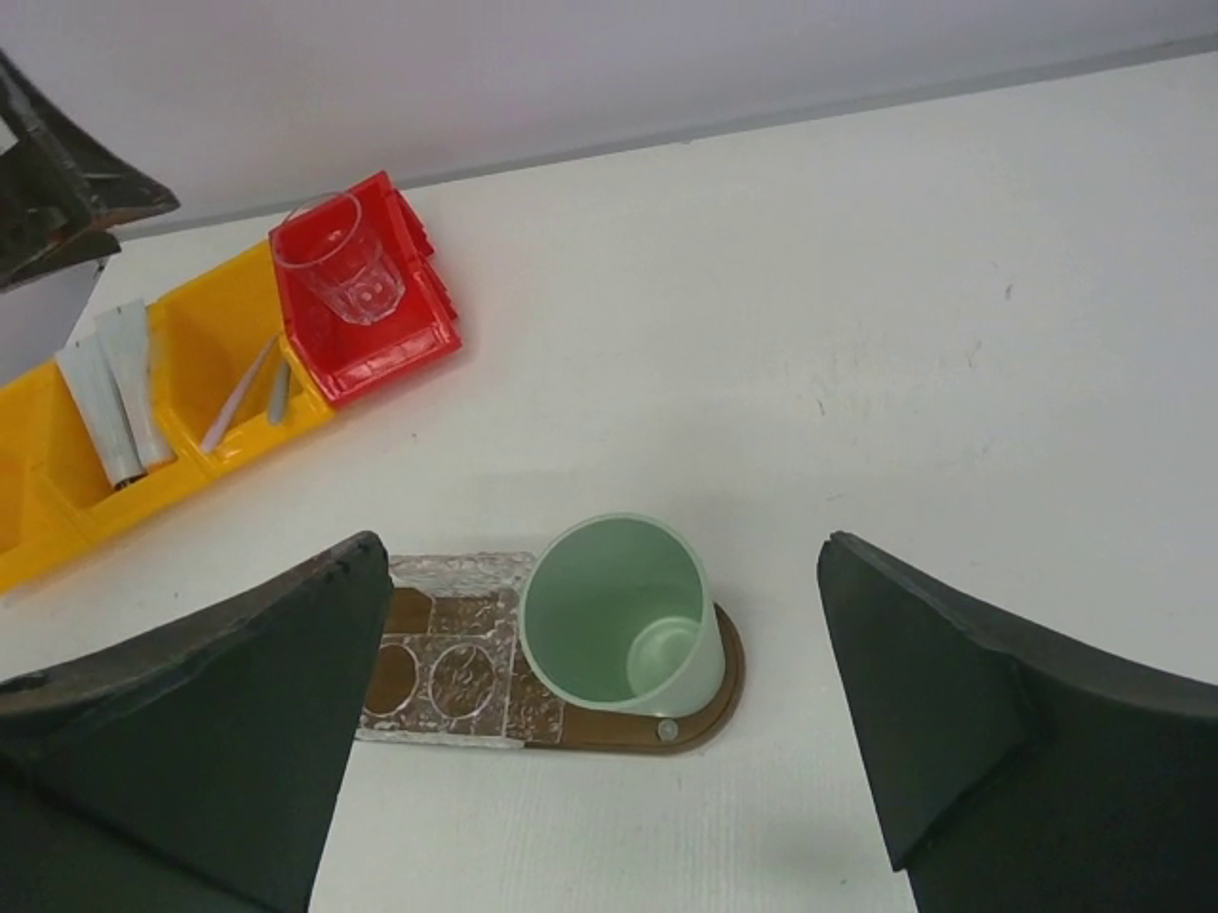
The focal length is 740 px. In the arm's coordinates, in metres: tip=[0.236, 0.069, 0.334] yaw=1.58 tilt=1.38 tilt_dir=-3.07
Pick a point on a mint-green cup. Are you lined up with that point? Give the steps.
Mint-green cup: pixel (619, 628)
Where the gripper would land if lowered straight down: (772, 746)
Offset right in the picture ≈ -0.073 m
Offset up in the picture ≈ 0.060 m
Picture right, in the arm's axes = (cos(yaw), sin(yaw)) = (cos(1.58), sin(1.58)) = (-0.009, 1.000)
Picture up, in the arm's axes = (-sin(yaw), cos(yaw)) = (-1.000, -0.009)
Move = offset right * picture right + offset up * picture up = -0.073 * (-0.009, 1.000) + 0.060 * (-1.000, -0.009) = (-0.059, -0.074) m
Target = tip + move = (0.236, 0.069) + (-0.059, -0.074) = (0.177, -0.005) m
Length of the move = sqrt((-0.059)^2 + (-0.074)^2) = 0.095 m
Lined up (within 0.02 m)? 0.095 >= 0.02, so no
